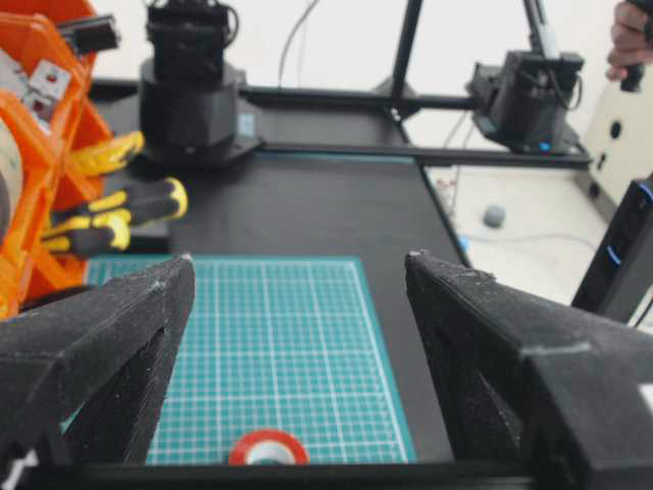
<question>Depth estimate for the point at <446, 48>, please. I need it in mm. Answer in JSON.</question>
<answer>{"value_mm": 2210}</answer>
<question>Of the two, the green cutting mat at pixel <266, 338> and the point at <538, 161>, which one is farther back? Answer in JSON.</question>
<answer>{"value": "point at <538, 161>"}</answer>
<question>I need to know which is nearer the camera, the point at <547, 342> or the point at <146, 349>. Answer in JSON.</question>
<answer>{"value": "point at <547, 342>"}</answer>
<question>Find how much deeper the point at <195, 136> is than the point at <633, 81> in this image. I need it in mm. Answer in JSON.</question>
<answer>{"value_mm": 125}</answer>
